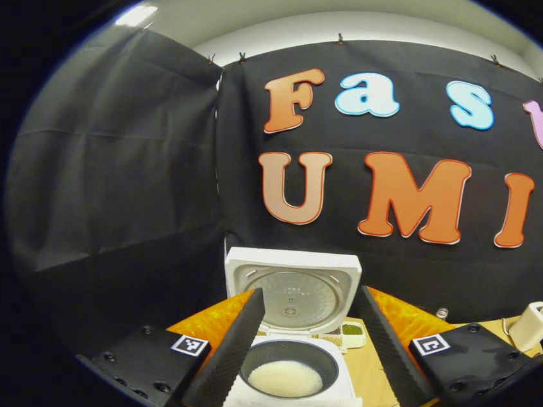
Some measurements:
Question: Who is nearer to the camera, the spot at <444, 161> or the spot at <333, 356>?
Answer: The spot at <333, 356>

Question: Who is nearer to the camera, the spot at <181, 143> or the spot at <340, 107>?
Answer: The spot at <340, 107>

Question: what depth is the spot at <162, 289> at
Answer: 672 mm

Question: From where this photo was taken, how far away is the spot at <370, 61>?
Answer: 580 mm

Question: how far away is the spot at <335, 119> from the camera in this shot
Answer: 692 mm

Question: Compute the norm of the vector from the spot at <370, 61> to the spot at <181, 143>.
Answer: 890 mm

